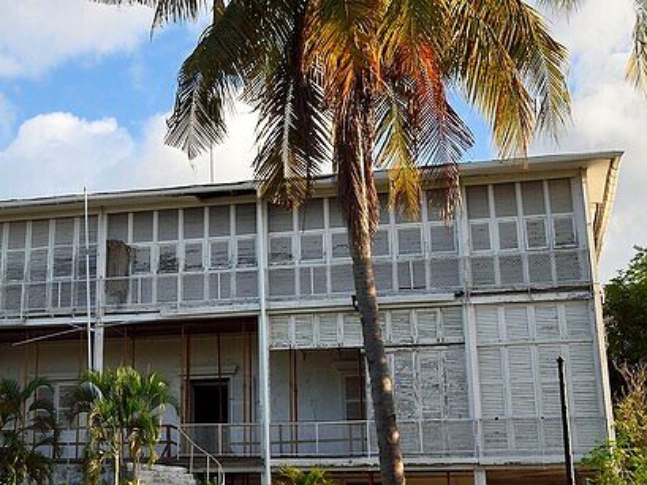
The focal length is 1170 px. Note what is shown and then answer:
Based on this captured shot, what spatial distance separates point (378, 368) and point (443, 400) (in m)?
8.90

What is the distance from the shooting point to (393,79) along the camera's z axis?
14291 millimetres

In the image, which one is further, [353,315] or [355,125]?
[353,315]

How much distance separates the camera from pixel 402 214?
23574 mm

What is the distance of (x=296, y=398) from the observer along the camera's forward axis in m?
24.4

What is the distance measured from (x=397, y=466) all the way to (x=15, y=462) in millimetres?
8507

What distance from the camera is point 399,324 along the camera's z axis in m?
22.9

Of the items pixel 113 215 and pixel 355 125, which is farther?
pixel 113 215

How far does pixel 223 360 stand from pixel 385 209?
16.4 feet

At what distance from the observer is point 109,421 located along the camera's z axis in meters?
18.6

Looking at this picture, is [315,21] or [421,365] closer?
[315,21]

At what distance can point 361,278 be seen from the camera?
13818mm

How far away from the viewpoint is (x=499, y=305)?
22.5m

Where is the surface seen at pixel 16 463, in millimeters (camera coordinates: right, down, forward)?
(-5125, 3729, 19287)

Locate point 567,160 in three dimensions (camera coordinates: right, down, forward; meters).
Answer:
(4.38, -1.52, 22.37)

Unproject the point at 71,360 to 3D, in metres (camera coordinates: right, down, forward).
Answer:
(-5.57, 2.65, 25.70)

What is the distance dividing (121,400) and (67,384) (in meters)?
6.70

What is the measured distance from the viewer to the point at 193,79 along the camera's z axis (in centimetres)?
1396

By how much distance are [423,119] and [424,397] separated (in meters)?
9.29

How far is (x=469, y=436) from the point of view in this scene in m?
22.0

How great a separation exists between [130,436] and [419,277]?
6.98m
